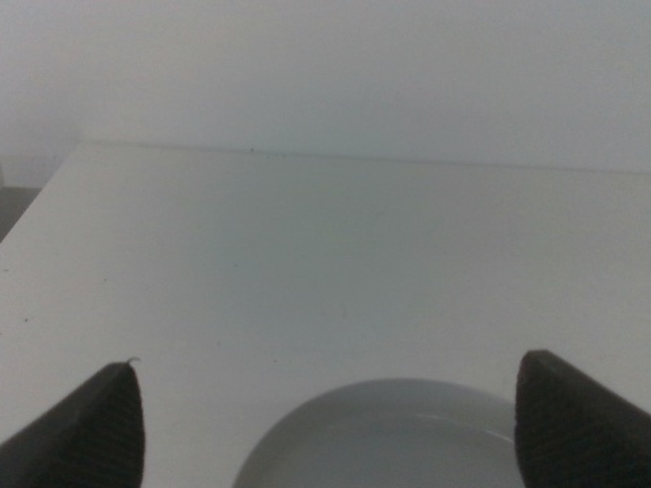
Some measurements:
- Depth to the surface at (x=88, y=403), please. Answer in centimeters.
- 9.7 cm.
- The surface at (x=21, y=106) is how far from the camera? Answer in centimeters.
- 60.4 cm.
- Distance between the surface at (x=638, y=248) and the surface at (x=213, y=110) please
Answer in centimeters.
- 40.6 cm.
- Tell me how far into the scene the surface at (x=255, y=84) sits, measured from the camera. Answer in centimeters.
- 59.6 cm.
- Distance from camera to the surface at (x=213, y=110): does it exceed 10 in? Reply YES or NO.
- YES.
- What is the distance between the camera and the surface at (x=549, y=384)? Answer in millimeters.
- 105 mm.
